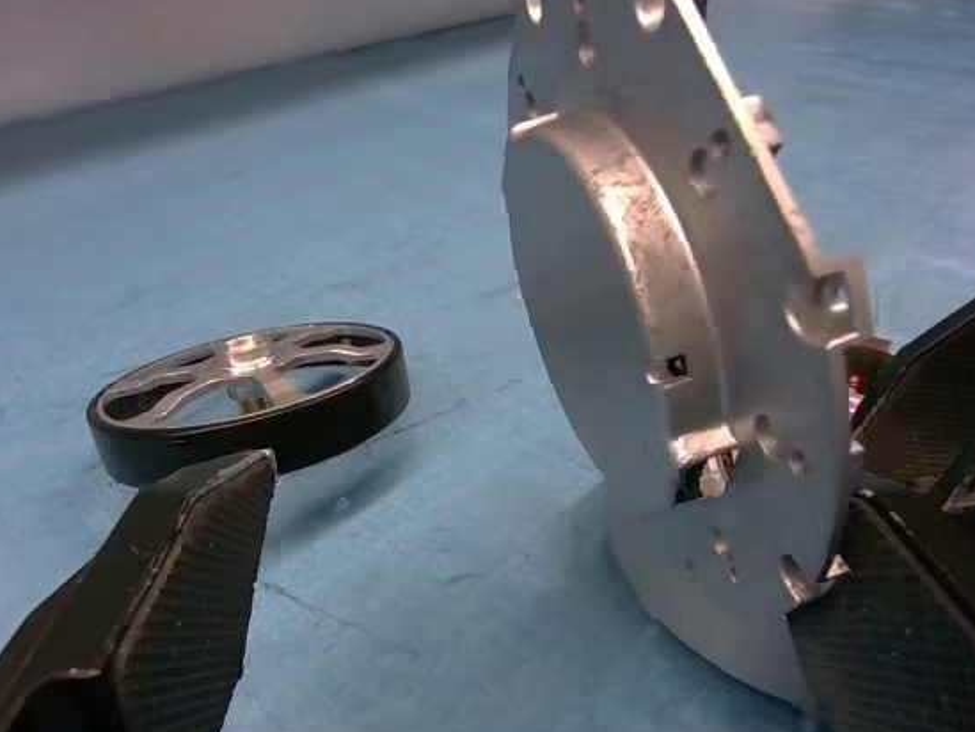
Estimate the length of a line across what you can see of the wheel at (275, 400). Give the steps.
Real span ≈ 7.9 cm
Endpoints: (90, 424), (407, 384)
Span in the image = √((407 − 90)² + (424 − 384)²) = 320 px
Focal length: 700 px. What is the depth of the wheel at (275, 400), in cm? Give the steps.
Distance = focal length × real span / span in the image = 700 × 7.9 / 320 = 17.3 cm
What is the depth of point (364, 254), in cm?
30.2
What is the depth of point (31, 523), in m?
0.19
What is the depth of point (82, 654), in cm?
6.0
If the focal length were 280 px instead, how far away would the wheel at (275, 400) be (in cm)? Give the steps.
Distance = focal length × real span / span in the image = 280 × 7.9 / 320 = 6.9 cm
